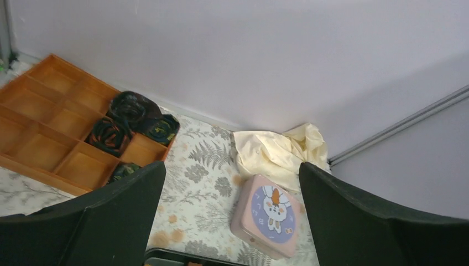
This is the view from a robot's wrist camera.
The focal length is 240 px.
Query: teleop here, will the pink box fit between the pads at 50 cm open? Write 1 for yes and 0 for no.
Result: 1
